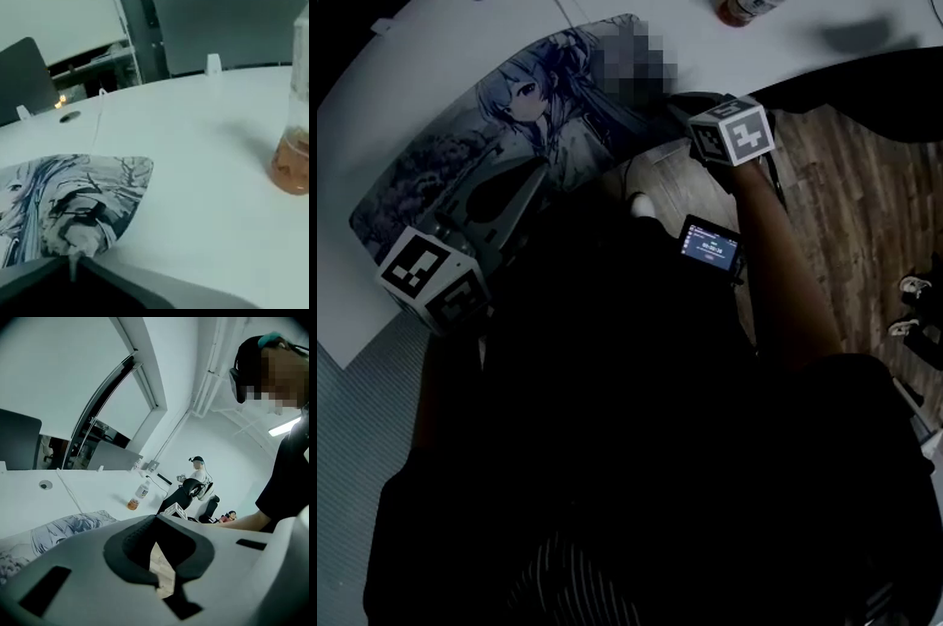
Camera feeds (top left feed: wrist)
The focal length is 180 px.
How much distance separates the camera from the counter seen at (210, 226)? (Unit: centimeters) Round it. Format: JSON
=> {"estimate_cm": 20}
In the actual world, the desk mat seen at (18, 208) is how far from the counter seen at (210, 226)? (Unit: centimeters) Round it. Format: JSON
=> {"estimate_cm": 27}
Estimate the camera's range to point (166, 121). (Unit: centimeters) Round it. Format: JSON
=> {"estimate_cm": 37}
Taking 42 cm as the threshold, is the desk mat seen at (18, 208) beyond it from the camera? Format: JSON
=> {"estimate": false}
